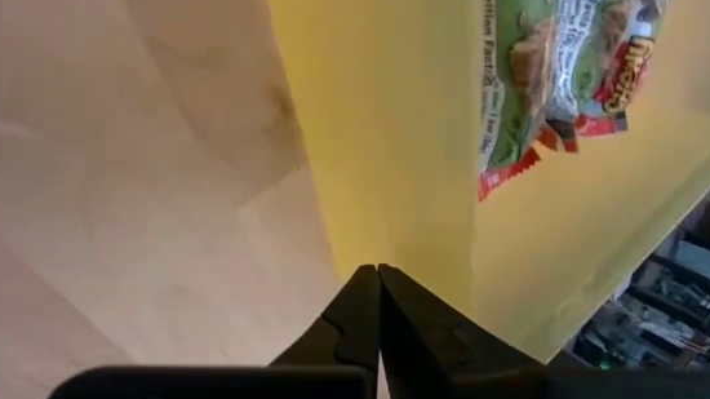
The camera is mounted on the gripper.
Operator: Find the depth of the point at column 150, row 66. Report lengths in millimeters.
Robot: 98
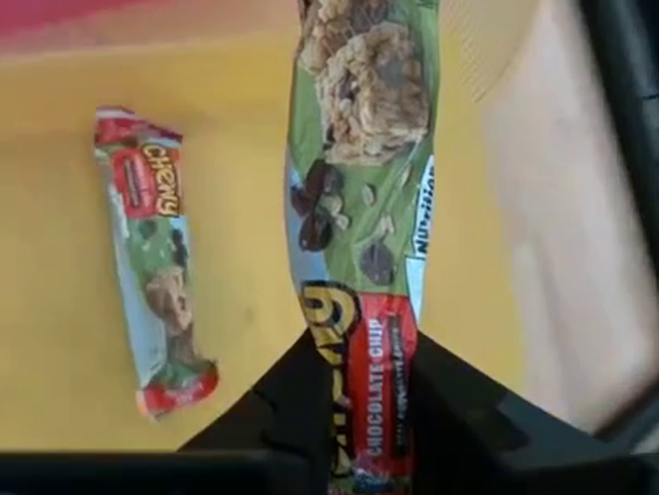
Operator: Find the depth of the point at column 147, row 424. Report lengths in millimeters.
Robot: 255
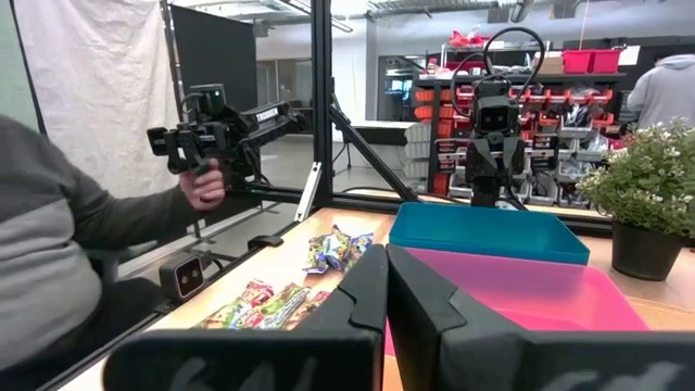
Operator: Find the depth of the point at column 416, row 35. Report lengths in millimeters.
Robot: 4059
